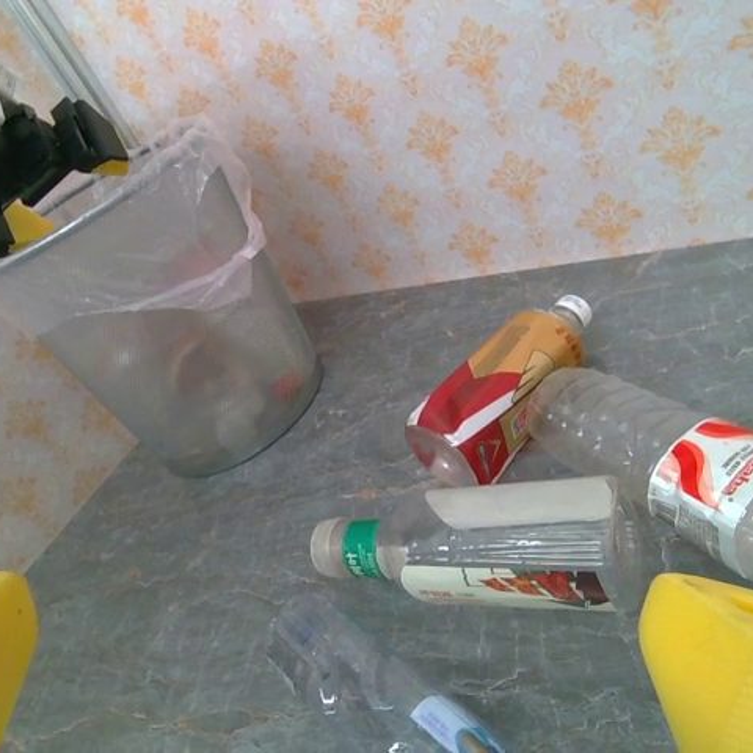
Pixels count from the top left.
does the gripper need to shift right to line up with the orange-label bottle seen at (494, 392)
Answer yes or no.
yes
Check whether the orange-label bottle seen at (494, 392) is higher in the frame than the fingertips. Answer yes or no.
Yes.
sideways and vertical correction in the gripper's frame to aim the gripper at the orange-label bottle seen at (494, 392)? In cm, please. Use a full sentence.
Move the gripper 11 centimeters to the right and 13 centimeters down.
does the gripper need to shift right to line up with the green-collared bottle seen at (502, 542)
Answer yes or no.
yes
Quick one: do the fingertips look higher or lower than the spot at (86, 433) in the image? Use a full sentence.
In the image, the fingertips appear lower than the spot at (86, 433).
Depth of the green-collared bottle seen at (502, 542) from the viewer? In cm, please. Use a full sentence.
The green-collared bottle seen at (502, 542) lies at roughly 33 centimeters from the camera.
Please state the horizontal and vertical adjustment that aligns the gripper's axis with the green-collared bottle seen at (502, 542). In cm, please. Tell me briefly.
Go 9 centimeters to the right and 15 centimeters down.
